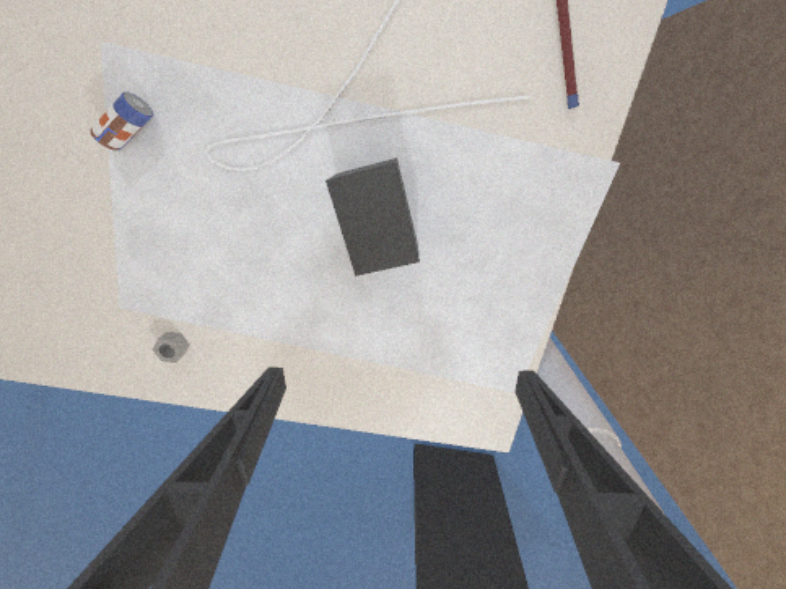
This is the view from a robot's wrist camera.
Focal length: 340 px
fingertip approach distance the battery at (x=121, y=121) (centimeters):
28.7
the box at (x=375, y=217) lateral offset from the jaws (centimeters; use signs: + is left):
+2.6
the spot at (x=363, y=220) or the spot at (x=480, y=352) closer to end-of-arm tool:
spot at (x=363, y=220)
TCP aim correction toward the pencil at (x=565, y=38) (centimeters; count left and up as positive):
(-16.5, +16.2)
forward reach from the gripper tips to the pencil at (x=565, y=38) (centimeters):
30.4
the battery at (x=121, y=121) in-plane gripper correction (centimeters; use signs: + is left and up):
(+30.7, +8.3)
wrist-cam vertical offset from the gripper's centerline to the spot at (x=436, y=46) (centimeters; use signs: + is up):
+15.7
